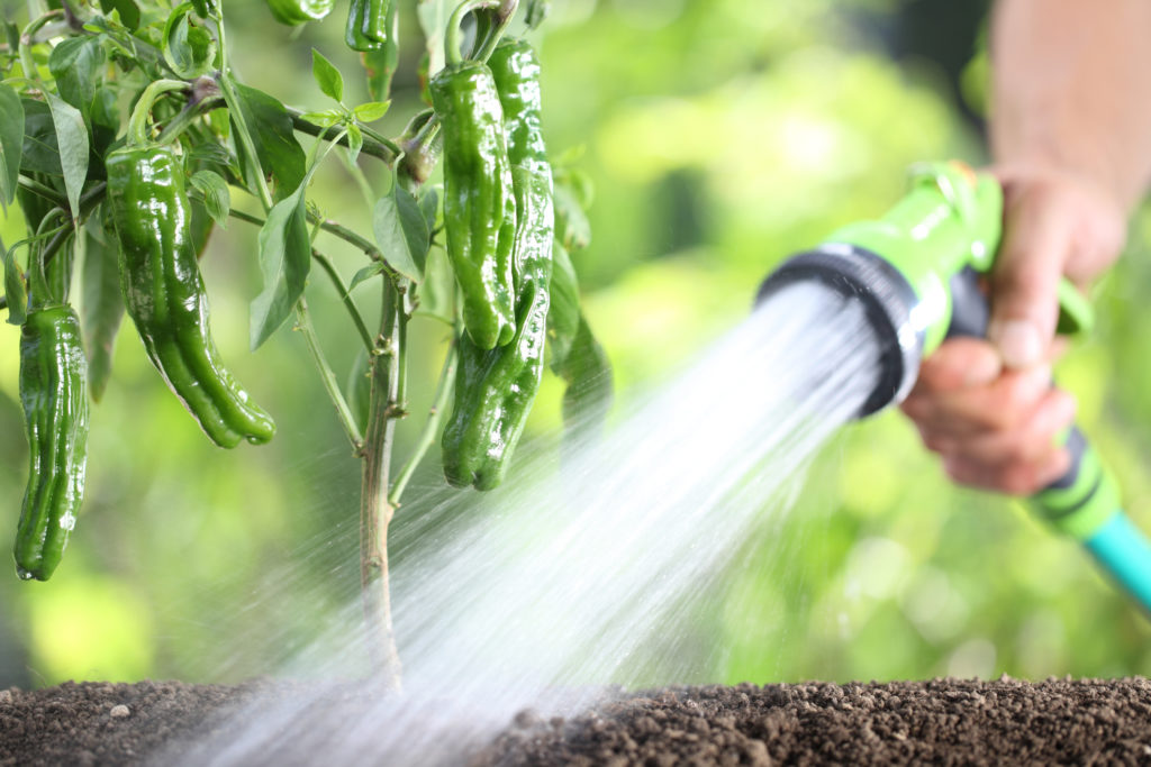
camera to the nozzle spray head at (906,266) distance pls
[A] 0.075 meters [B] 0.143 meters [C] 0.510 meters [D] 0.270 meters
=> [C] 0.510 meters
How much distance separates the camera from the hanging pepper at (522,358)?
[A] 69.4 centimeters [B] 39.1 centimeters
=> [B] 39.1 centimeters
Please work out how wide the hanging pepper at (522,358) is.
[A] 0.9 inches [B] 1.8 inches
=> [A] 0.9 inches
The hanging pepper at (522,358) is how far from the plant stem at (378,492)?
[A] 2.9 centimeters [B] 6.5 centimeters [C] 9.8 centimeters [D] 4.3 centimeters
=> [B] 6.5 centimeters
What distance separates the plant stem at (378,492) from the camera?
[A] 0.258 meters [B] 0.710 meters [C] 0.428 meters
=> [C] 0.428 meters
